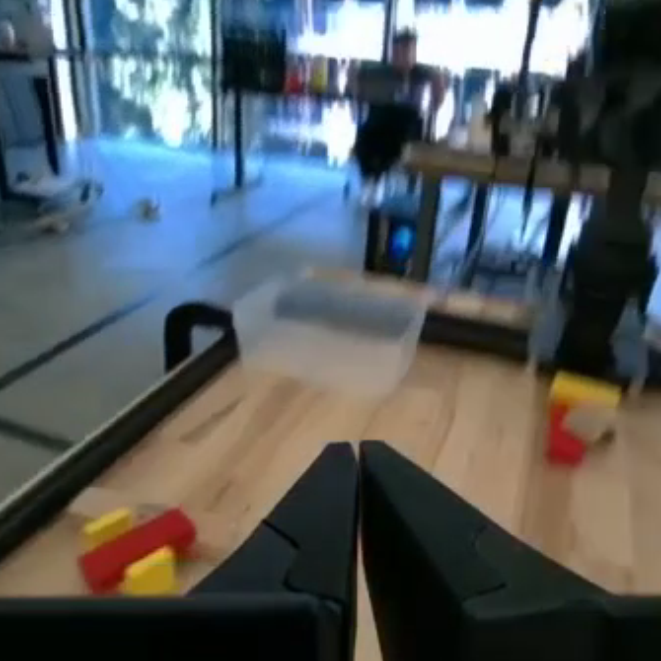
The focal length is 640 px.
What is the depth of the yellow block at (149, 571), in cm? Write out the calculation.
Real size: about 3.2 cm
Edges: (125, 571), (174, 571)
Size in the image = 174 - 125 = 49 px
Depth = focal length * real size / size in the image = 640 * 3.2 / 49 = 41.8 cm
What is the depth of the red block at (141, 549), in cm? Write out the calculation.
Real size: about 7.5 cm
Edges: (85, 578), (193, 524)
Size in the image = sqrt((193 - 85)^2 + (578 - 524)^2) = 121 px
Depth = focal length * real size / size in the image = 640 * 7.5 / 121 = 39.7 cm
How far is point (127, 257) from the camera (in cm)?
364.3
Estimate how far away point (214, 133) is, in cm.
493.5
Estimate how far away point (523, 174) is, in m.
1.872
